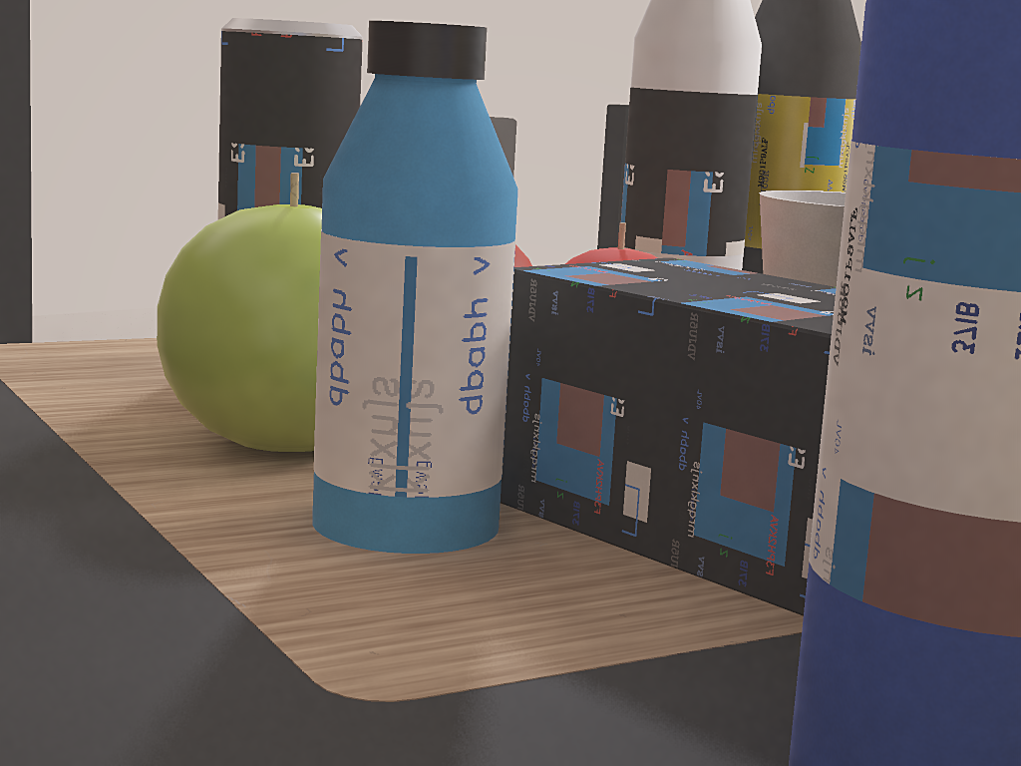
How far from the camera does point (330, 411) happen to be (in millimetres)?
396

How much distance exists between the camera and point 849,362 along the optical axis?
0.259m

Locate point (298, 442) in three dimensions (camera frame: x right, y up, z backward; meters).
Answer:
(-0.064, -0.018, -0.466)

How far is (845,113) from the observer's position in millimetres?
752

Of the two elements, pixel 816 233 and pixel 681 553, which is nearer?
pixel 681 553

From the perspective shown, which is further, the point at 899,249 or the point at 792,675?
the point at 792,675

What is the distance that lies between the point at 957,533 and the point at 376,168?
0.609ft

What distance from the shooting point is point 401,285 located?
38.0cm

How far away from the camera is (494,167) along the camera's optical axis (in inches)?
15.22

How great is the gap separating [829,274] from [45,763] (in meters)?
0.369

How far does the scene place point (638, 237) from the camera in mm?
726

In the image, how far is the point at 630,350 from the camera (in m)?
0.398

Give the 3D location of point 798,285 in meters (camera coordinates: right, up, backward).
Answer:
(0.080, 0.027, -0.429)

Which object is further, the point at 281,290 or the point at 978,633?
the point at 281,290

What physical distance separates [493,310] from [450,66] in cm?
6.2

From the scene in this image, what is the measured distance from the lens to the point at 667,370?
0.389 m

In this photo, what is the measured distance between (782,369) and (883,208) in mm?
116

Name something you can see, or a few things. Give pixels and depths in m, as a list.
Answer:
- bottle (415, 303): 0.380 m
